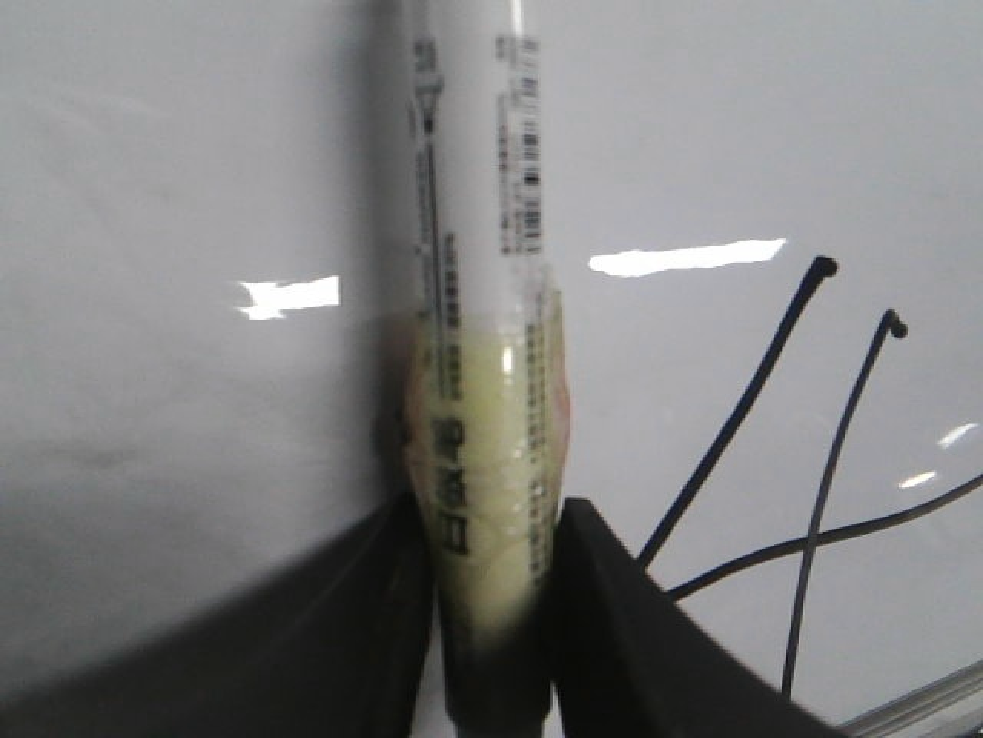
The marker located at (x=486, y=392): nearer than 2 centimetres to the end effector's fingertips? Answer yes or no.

No.

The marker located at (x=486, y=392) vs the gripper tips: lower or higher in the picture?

Higher.

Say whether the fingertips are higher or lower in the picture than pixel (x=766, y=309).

Lower.

